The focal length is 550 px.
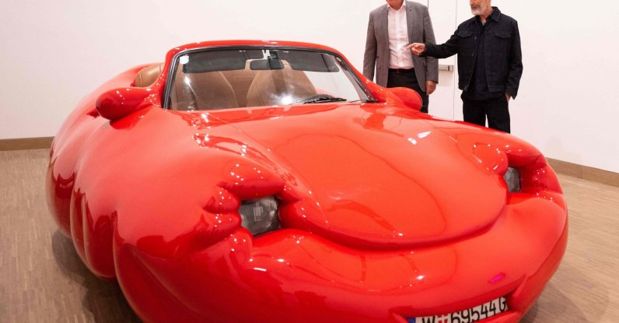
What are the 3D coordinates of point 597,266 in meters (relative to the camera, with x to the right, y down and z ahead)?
(1.42, 0.52, 2.71)

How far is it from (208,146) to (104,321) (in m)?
0.94

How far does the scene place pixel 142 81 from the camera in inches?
142

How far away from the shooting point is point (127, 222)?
5.23 ft

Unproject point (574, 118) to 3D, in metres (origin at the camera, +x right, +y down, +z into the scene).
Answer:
(2.24, -0.36, 4.67)

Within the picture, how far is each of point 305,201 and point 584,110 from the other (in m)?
3.76

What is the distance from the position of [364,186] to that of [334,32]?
19.4ft

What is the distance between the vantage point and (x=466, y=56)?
4.04 m

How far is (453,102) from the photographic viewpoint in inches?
249

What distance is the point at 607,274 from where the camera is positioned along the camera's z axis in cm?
262

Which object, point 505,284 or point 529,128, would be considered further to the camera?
point 529,128

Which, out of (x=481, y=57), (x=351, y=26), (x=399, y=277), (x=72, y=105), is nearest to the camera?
(x=399, y=277)

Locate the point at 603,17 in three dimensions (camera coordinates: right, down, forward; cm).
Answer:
(228, -112, 429)

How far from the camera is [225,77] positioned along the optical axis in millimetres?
2664

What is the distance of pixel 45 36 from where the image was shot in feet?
19.6

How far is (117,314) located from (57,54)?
469 cm

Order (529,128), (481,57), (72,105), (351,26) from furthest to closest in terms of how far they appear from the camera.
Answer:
(351,26) → (72,105) → (529,128) → (481,57)

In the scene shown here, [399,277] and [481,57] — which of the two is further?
[481,57]

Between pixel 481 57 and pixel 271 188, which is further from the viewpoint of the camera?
pixel 481 57

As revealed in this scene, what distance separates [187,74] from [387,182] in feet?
4.21

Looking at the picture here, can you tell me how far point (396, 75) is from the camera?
475 centimetres

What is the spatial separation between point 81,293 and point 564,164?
4.02m

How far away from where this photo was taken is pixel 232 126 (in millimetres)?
2080
